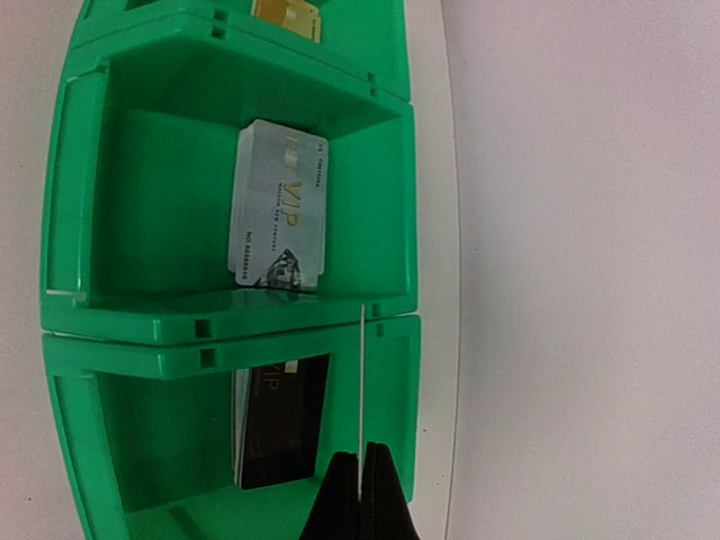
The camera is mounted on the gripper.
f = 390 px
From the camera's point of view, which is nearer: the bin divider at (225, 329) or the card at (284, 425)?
the bin divider

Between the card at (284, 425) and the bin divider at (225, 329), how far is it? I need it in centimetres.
10.2 cm

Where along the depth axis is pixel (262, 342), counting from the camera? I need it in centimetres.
14.0 cm

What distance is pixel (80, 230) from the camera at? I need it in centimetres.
12.3 cm

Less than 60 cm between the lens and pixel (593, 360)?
yes

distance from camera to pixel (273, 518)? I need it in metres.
0.181 m

